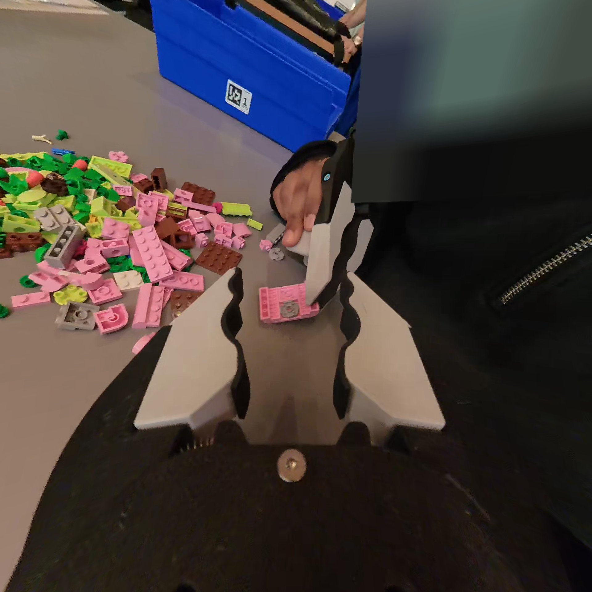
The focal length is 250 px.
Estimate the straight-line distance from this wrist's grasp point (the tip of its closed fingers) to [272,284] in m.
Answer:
0.086

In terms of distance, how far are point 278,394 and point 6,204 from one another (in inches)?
9.02

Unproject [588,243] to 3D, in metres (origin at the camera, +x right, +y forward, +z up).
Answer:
(0.173, 0.147, 0.031)

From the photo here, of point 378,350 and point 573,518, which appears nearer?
point 378,350

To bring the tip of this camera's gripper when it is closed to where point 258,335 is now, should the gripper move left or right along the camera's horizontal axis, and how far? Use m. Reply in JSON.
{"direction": "left", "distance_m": 0.030}

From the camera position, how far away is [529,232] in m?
0.179

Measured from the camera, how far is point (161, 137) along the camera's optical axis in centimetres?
30.3

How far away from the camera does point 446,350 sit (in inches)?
7.93

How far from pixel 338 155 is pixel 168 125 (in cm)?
26.7

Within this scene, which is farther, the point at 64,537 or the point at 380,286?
the point at 380,286

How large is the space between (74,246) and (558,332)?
0.323 m

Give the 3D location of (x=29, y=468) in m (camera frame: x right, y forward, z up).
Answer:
(-0.121, 0.113, -0.079)

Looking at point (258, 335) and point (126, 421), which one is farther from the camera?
point (258, 335)

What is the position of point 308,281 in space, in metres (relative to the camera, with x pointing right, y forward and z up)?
(0.010, 0.198, 0.012)

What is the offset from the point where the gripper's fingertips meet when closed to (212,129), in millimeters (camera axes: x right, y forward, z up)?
(-122, 213, 230)

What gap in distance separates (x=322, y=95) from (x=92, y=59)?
0.324m

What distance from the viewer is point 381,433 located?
0.215 ft

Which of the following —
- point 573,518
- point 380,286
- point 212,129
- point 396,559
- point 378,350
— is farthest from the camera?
point 212,129

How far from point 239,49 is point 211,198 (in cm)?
24.6

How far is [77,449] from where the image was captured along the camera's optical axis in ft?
0.184

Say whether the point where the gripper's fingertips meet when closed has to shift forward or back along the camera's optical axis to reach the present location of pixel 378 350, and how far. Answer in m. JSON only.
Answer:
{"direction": "back", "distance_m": 0.070}

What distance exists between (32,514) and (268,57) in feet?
1.591

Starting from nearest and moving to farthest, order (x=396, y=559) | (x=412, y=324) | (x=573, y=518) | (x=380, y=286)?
(x=396, y=559)
(x=573, y=518)
(x=412, y=324)
(x=380, y=286)

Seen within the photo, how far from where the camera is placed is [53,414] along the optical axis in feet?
0.415

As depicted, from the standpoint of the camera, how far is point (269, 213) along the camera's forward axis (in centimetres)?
30.0

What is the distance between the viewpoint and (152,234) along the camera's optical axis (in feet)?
0.628

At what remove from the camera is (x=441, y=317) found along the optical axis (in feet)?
0.710
